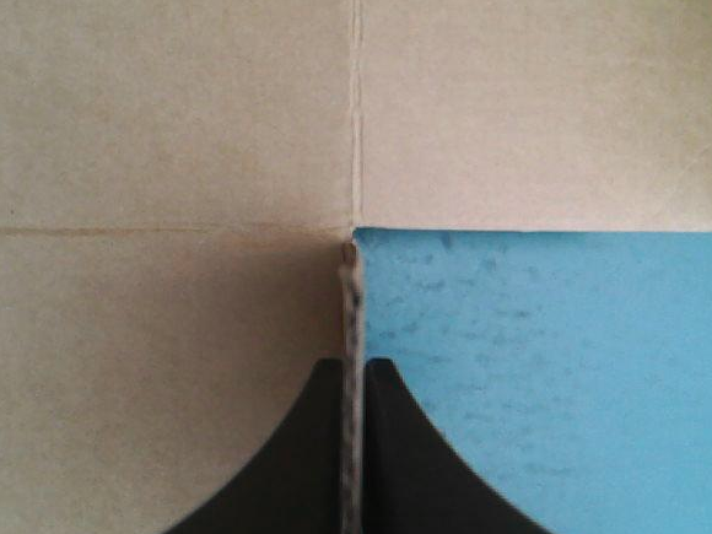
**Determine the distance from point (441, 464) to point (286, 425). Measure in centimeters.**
2.4 centimeters

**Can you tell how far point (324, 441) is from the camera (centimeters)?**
8.8 centimeters

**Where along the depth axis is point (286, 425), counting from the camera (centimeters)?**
9.3 centimeters

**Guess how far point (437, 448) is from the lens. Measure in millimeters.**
87 millimeters

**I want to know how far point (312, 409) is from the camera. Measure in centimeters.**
9.7 centimeters

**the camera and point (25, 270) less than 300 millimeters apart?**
yes

